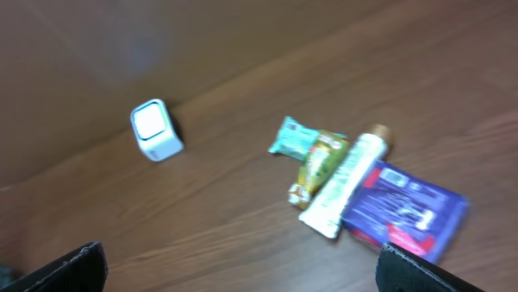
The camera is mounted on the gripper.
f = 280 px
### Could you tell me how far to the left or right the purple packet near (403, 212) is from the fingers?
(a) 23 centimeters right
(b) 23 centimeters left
a

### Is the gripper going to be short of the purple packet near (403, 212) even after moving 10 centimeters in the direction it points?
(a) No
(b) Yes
b

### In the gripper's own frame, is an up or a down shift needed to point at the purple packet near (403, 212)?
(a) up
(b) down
b

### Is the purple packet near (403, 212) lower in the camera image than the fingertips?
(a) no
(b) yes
a

